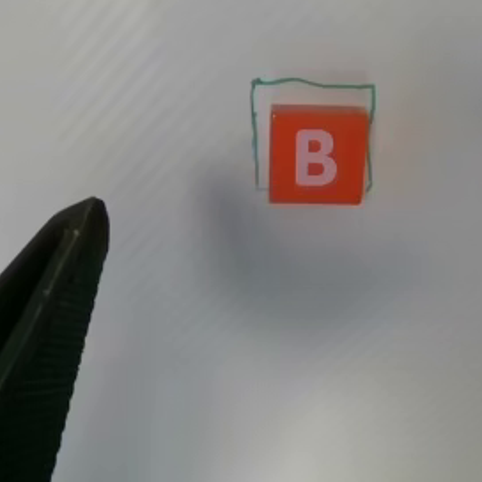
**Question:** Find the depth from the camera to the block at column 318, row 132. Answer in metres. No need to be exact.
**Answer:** about 0.18 m

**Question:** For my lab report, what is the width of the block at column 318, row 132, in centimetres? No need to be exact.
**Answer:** about 3 cm

